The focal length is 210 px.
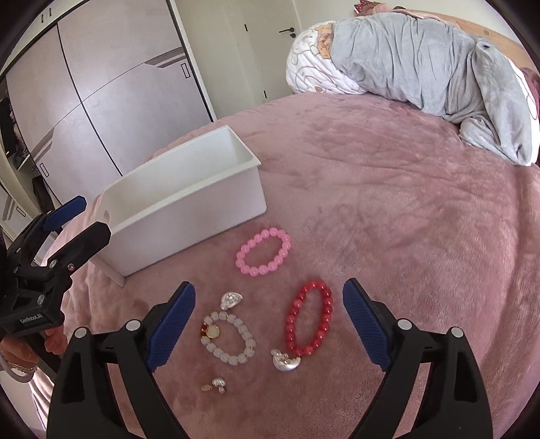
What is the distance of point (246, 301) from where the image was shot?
0.227 metres

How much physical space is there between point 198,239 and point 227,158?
0.600 feet

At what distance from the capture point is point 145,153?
1424mm

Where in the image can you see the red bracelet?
(308,318)

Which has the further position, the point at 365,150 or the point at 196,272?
the point at 365,150

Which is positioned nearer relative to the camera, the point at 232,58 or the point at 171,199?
the point at 171,199

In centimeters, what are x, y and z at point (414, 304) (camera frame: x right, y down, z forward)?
(14.4, 7.9, 15.9)

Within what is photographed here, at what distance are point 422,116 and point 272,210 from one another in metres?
0.641

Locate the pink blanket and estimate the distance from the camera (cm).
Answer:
(387, 202), 27.3 cm

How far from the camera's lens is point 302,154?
0.427 m

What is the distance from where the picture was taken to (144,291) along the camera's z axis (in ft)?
0.858

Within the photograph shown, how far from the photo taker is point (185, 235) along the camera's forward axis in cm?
28.6

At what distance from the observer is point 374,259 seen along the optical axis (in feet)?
0.709

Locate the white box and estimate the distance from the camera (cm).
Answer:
(188,189), 24.0 cm

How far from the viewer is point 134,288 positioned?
0.884 ft

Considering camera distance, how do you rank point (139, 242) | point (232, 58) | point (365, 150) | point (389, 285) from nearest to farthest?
point (389, 285) → point (139, 242) → point (365, 150) → point (232, 58)

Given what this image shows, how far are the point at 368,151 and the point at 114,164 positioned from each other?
176.9 cm

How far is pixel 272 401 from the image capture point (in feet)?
0.442

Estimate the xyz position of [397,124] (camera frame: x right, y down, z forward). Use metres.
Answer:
(0.371, -0.291, 0.468)

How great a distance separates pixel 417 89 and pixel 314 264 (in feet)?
2.394
